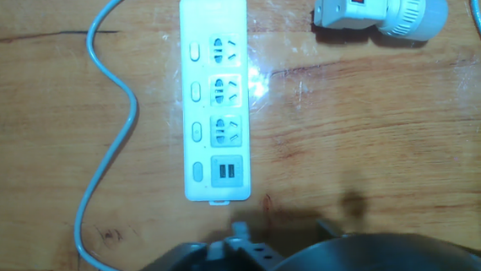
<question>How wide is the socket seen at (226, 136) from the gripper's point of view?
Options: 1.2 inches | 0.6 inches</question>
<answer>1.2 inches</answer>
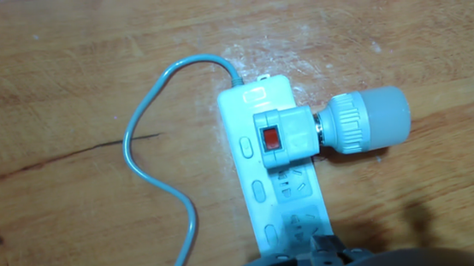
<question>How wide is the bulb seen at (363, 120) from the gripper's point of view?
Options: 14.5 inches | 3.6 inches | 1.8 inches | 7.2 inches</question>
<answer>1.8 inches</answer>
